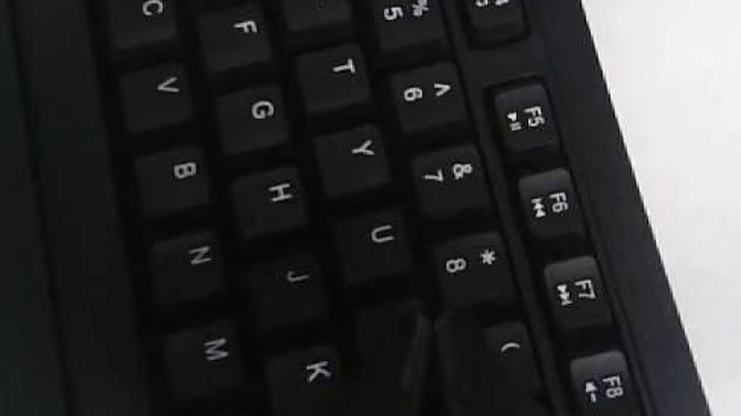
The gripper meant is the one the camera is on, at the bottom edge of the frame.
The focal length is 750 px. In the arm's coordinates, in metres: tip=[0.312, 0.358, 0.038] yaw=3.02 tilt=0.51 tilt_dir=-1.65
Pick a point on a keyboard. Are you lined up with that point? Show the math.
Keyboard: pixel (272, 105)
Going straight down, the gripper lands at: (428, 388)
Gap right in the image ≈ -0.034 m
Gap up in the image ≈ 0.058 m
Image right, in the arm's axes = (cos(yaw), sin(yaw)) = (cos(3.02), sin(3.02)) = (-0.993, 0.121)
Image up, in the arm's axes = (-sin(yaw), cos(yaw)) = (-0.121, -0.993)
Move = gap right × image right + gap up × image up = -0.034 × (-0.993, 0.121) + 0.058 × (-0.121, -0.993) = (0.027, -0.062) m
New position = tip + move = (0.312, 0.358) + (0.027, -0.062) = (0.339, 0.296) m
Length of the move = √(0.027² + (-0.062)²) = 0.068 m
Lined up (within 0.02 m)? 0.068 ≥ 0.02, so no
